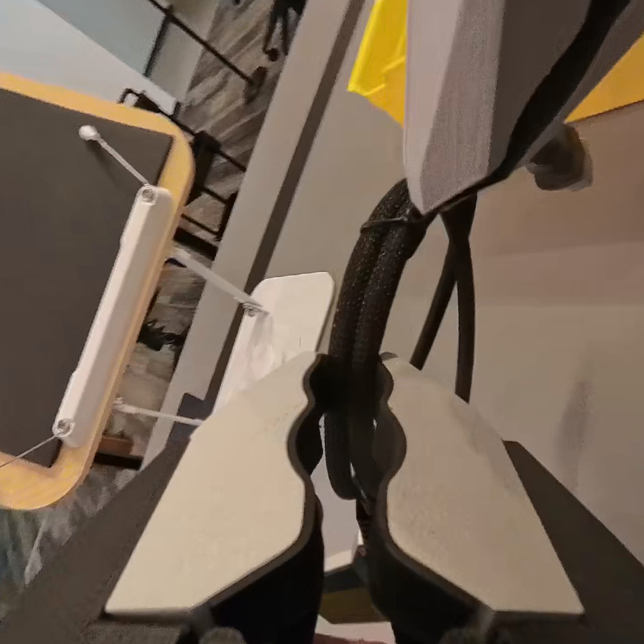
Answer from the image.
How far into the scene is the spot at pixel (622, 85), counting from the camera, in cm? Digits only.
27.6
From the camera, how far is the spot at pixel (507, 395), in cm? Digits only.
27.1
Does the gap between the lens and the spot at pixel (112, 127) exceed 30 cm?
yes
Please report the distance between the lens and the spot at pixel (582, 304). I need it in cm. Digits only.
25.9
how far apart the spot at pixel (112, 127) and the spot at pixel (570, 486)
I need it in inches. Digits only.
17.3
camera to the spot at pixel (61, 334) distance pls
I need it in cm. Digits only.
37.8
